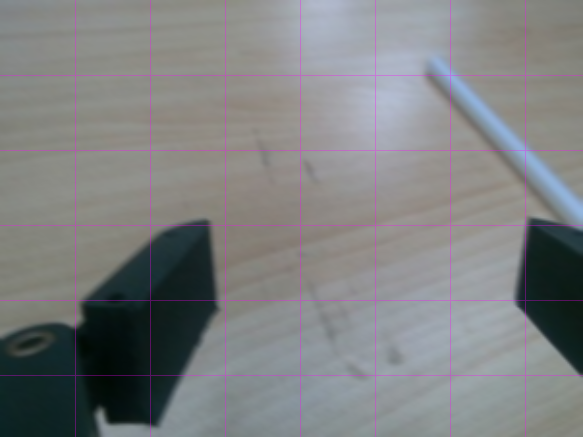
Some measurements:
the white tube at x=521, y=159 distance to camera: 21.3 cm
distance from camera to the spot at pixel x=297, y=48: 27.9 cm
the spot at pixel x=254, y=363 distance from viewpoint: 14.6 cm
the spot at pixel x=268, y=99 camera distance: 24.0 cm
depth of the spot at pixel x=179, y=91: 23.9 cm
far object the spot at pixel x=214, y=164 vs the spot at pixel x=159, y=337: the spot at pixel x=214, y=164
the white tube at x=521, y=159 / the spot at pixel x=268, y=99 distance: 15.2 cm
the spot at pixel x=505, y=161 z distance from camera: 22.1 cm
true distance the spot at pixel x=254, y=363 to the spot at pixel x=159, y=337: 8.1 cm
